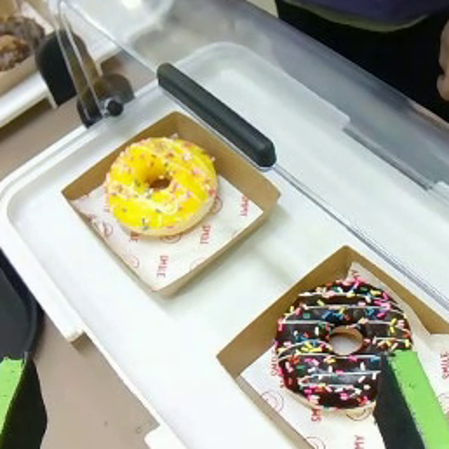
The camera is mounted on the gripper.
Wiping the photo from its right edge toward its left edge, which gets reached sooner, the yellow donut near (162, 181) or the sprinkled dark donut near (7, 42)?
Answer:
The yellow donut.
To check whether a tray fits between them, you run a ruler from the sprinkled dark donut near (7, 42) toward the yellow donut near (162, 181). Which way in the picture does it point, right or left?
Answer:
Right.
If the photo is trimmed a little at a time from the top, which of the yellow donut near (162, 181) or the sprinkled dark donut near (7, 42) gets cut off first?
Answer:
The sprinkled dark donut.
